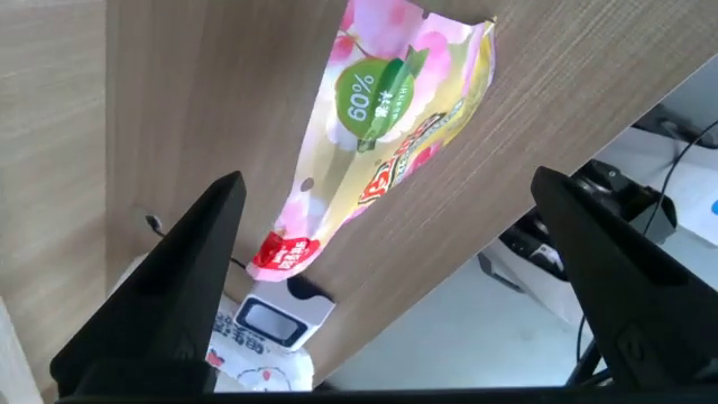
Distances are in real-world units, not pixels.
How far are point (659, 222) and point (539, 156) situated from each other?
704mm

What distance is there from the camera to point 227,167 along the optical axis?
1.530 ft

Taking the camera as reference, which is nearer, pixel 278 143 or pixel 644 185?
pixel 278 143

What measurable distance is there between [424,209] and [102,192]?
0.50m

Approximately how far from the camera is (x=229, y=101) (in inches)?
16.29

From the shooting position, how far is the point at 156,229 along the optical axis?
1.970 feet

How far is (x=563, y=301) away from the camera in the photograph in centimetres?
102.3

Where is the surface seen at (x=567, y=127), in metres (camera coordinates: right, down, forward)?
(0.172, -0.061, 0.300)

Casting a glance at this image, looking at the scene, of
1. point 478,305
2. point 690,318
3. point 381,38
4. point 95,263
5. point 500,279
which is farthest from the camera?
point 478,305

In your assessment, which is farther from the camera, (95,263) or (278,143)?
(95,263)

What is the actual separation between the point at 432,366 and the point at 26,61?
177.3 cm

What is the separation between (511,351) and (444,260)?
4.340 ft

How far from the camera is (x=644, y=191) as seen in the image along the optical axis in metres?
0.82

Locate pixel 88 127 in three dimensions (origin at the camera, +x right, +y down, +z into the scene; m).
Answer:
(-0.343, -0.094, 0.462)

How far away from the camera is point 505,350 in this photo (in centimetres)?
150.5

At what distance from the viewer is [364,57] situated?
0.455ft

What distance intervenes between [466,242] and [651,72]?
0.700ft

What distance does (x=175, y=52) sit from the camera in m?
0.41

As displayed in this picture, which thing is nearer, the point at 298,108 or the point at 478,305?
the point at 298,108

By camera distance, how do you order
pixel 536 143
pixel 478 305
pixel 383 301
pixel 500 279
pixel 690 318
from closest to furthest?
pixel 690 318 < pixel 536 143 < pixel 383 301 < pixel 500 279 < pixel 478 305

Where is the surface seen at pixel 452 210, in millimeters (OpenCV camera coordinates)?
(98, 9, 380)

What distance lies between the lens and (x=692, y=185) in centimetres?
74.0

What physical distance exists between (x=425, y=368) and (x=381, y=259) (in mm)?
1511
